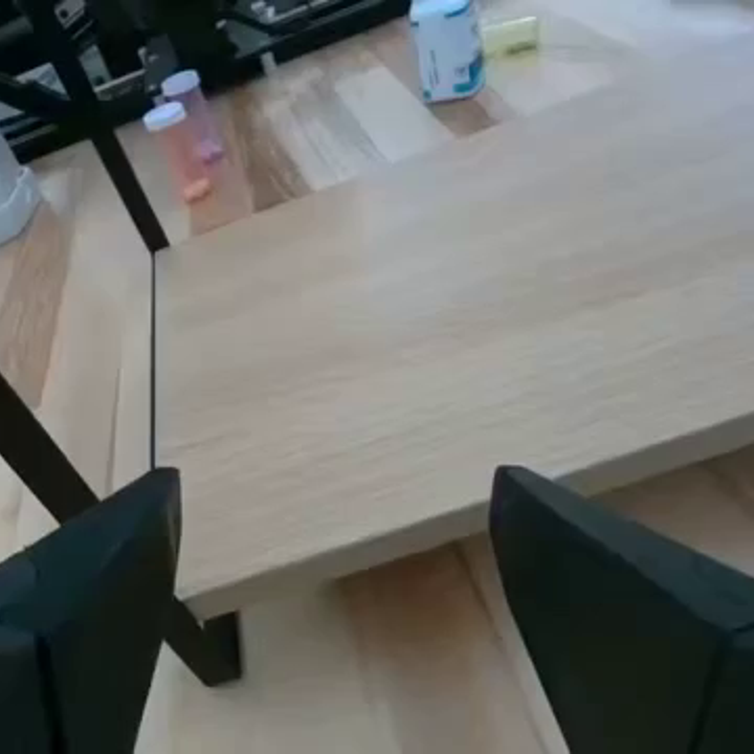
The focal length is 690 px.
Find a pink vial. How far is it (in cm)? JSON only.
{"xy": [168, 122], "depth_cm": 44.2}
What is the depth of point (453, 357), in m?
0.213
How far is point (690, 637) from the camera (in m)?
0.062
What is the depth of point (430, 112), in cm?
46.0
